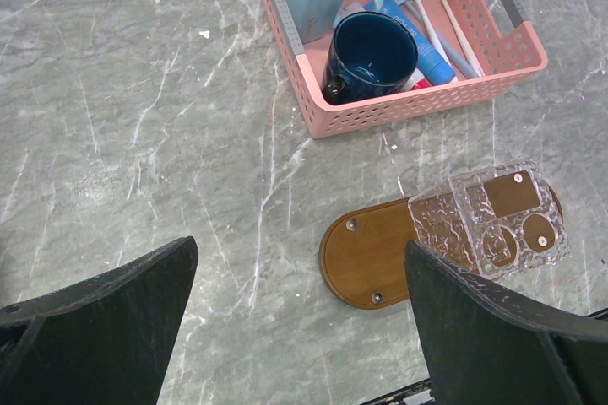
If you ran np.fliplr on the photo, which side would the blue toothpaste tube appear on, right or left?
left
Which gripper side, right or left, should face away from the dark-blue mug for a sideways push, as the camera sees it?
left
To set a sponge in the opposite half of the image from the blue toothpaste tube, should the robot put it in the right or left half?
left
